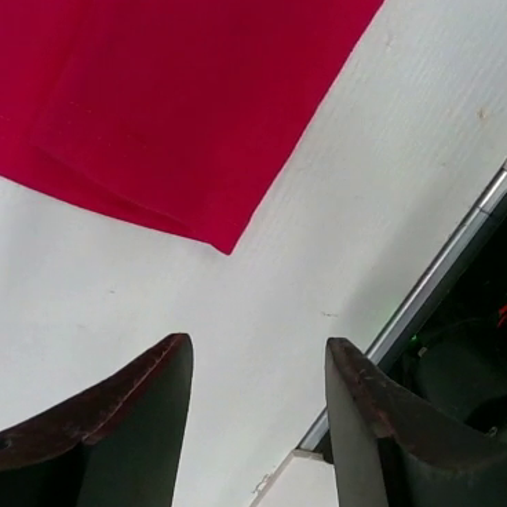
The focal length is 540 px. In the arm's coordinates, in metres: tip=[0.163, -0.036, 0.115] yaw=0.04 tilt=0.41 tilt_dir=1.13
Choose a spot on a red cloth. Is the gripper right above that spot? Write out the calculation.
Red cloth: at (141, 84)
Where the gripper would land: (219, 209)
Gap right in the image: about -0.027 m
Gap up in the image: about 0.055 m
Image right, in the arm's axes = (cos(yaw), sin(yaw)) = (cos(0.04), sin(0.04)) = (0.999, 0.040)
Image up, in the arm's axes = (-sin(yaw), cos(yaw)) = (-0.040, 0.999)
Move = gap right * image right + gap up * image up = -0.027 * (0.999, 0.040) + 0.055 * (-0.040, 0.999) = (-0.029, 0.054) m
Target = tip + move = (0.163, -0.036) + (-0.029, 0.054) = (0.134, 0.018) m
Length of the move = sqrt((-0.029)^2 + 0.054^2) = 0.061 m
Lined up (within 0.02 m)? 0.061 >= 0.02, so no
